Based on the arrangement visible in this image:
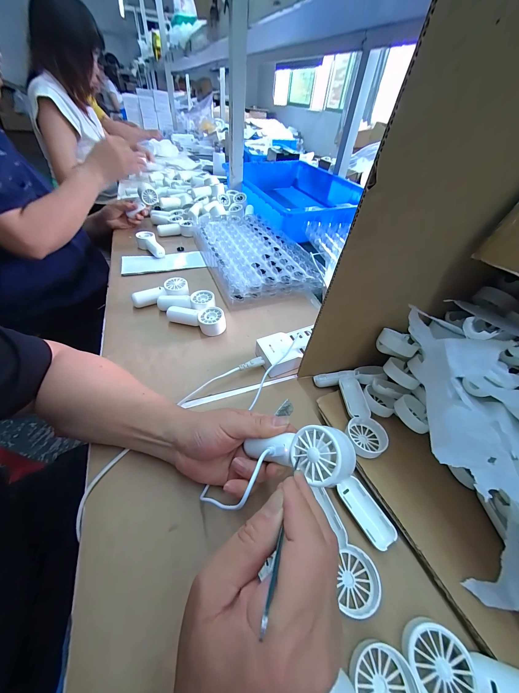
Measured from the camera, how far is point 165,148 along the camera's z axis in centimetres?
153.3

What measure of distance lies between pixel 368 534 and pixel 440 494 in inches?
4.41

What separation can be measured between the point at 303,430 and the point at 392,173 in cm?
22.5

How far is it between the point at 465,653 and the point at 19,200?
0.866 m

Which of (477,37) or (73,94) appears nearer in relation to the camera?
(477,37)

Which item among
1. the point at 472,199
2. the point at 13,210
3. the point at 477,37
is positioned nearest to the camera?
the point at 477,37

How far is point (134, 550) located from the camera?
9.22 inches

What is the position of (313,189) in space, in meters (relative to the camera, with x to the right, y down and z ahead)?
(0.265, -0.768, 1.184)

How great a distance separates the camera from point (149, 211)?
758 millimetres

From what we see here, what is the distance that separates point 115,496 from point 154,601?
104 millimetres

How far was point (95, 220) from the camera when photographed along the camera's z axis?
701 mm

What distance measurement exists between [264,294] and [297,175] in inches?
38.55

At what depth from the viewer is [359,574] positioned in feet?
0.756

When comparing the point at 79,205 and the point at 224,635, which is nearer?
the point at 224,635

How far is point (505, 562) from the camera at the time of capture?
0.700ft

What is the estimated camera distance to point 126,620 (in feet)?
0.666

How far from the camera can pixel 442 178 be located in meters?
0.212

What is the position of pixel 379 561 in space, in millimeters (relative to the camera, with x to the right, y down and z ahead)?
(121, 218, 245)

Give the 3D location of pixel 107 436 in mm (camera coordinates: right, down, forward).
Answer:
(-178, 105, 283)

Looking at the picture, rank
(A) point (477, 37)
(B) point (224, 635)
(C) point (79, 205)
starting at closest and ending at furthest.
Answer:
1. (B) point (224, 635)
2. (A) point (477, 37)
3. (C) point (79, 205)

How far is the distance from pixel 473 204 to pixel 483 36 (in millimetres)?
124

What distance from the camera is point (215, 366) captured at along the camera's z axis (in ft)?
1.330

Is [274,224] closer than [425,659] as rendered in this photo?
No
